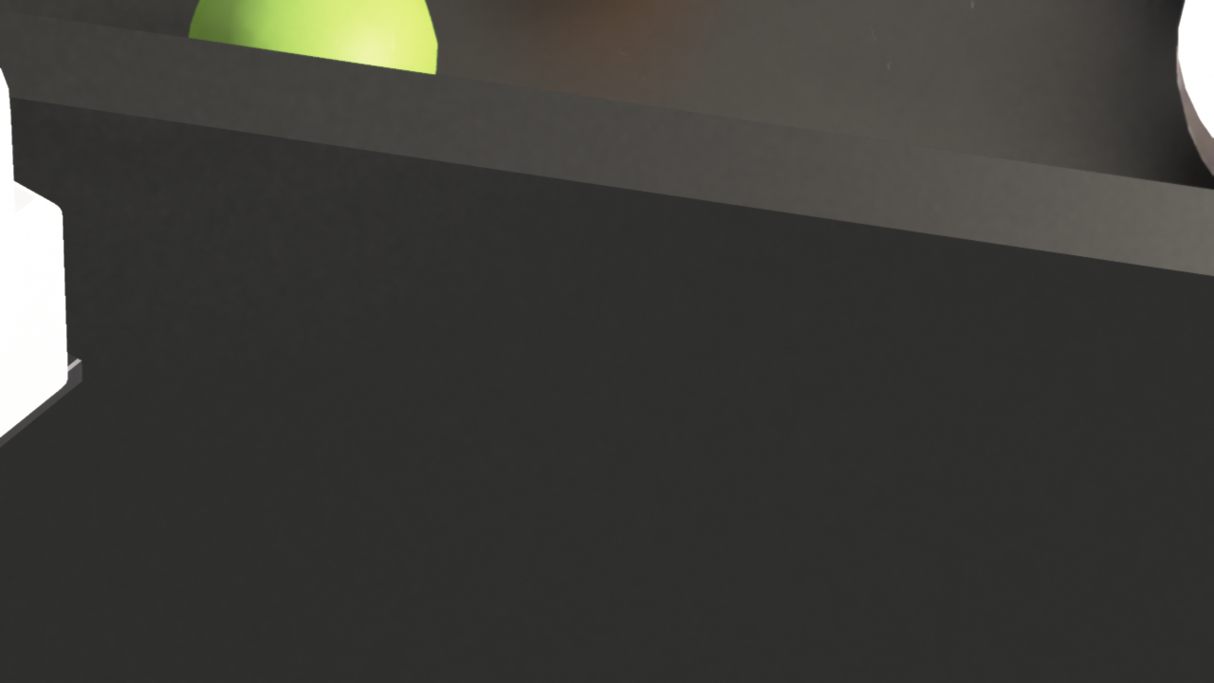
How far back from the lens is the spot at pixel column 369, row 46?
81.1 cm.
How far back from the lens is the spot at pixel column 65, row 366?
52.9 cm.
How far back from the lens is the spot at pixel column 1201, row 19?
87.1 cm.
How far back from the lens is the spot at pixel column 391, row 28?
81.6 cm.
How far back from the lens is the spot at pixel column 6, row 427?
52.1 cm.
How far back from the lens is the spot at pixel column 412, row 530?
63.9 cm.
Depth estimate for the spot at pixel column 1166, row 307, please.
55.2 cm.
